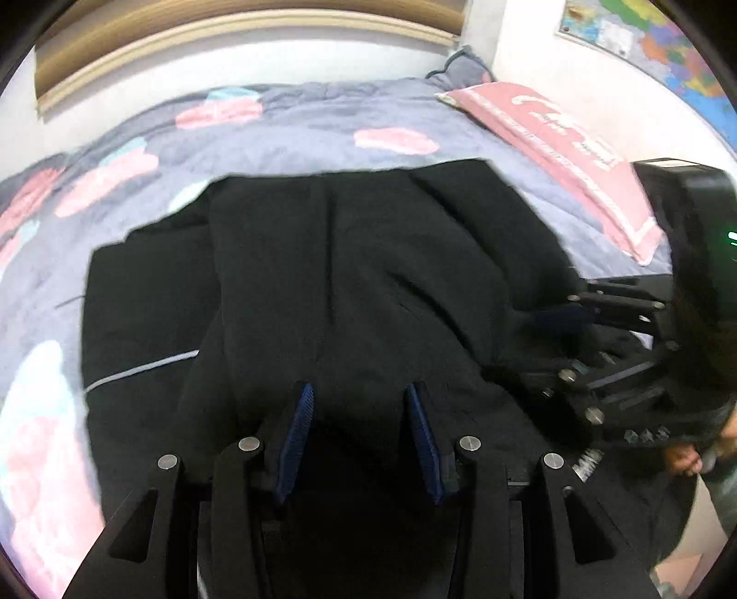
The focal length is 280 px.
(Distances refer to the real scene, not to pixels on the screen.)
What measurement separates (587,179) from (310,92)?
706 mm

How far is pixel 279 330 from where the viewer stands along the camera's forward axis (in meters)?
0.126

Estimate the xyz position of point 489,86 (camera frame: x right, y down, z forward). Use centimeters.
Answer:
(37.5, -67.6, 57.6)

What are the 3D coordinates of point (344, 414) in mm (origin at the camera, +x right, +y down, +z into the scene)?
(-8, 40, 111)

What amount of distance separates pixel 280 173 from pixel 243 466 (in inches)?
14.73

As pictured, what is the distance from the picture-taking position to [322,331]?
0.417 feet

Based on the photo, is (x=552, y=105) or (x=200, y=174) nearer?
(x=200, y=174)

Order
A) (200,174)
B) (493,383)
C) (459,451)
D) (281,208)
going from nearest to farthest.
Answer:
1. (459,451)
2. (493,383)
3. (281,208)
4. (200,174)

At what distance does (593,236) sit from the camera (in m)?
0.367

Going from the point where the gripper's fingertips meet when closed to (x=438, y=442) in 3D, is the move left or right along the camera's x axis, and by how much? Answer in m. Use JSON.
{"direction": "right", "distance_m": 0.022}

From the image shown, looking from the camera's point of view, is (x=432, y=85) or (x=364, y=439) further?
(x=432, y=85)

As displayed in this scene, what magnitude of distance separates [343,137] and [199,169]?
0.259 m

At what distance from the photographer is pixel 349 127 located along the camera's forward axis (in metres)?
0.479

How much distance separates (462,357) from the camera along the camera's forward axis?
125 millimetres

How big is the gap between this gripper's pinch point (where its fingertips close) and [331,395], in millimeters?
21

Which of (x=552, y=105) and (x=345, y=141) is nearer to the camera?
(x=345, y=141)

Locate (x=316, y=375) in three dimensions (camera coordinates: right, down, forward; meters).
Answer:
(-0.020, 0.025, 0.118)

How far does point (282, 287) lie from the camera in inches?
5.35

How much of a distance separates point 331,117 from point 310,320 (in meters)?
0.575

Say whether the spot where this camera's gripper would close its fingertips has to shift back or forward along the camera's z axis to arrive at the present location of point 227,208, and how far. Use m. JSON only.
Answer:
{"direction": "forward", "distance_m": 0.032}

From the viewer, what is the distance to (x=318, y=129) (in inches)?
18.24

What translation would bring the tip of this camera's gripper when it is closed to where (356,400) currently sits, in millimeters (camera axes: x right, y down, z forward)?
(-3, 0, -18)

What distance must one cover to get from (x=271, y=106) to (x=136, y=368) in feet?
2.179

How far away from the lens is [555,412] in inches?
3.64

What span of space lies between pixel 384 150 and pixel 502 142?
1.224 feet

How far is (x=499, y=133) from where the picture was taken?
1.823 ft

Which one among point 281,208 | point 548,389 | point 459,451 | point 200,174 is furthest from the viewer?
point 200,174
